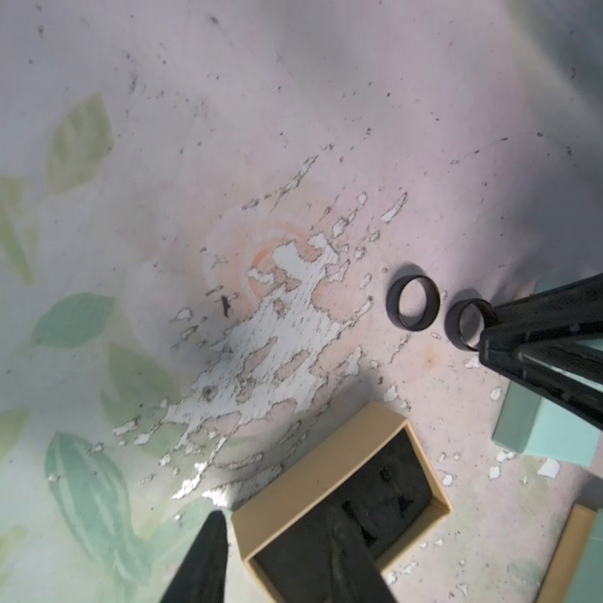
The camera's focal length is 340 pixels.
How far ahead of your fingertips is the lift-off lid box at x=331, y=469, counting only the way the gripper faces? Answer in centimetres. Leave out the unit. 2.7
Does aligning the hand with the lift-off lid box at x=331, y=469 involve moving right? yes
